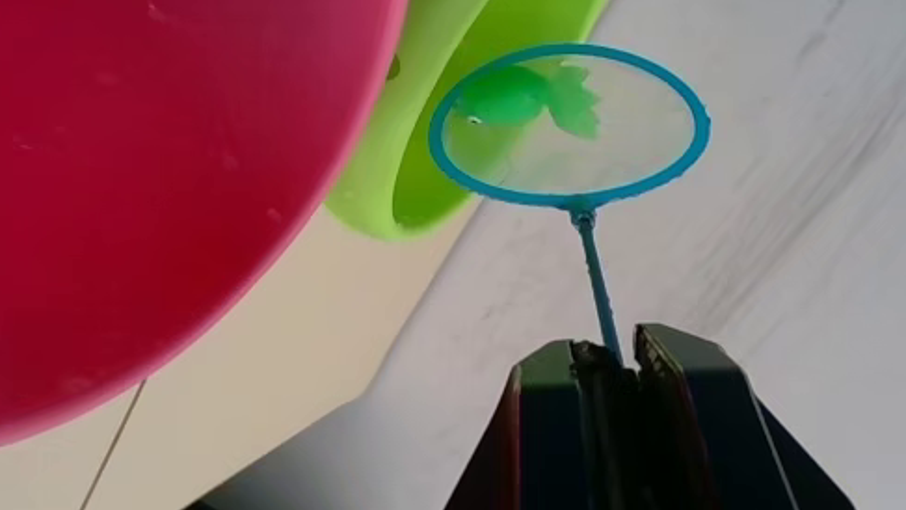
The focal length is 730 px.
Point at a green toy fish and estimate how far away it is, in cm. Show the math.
Position in the image: (508, 95)
Opposite edges: (468, 86), (593, 104)
Span in the image = sqrt((593 - 468)**2 + (104 - 86)**2) = 126 px
True span ~ 3.3 cm
Depth = focal length * true span / span in the image = 730 * 3.3 / 126 = 19.1 cm
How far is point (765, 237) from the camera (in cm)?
62.6
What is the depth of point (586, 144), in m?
0.180
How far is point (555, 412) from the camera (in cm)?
6.9
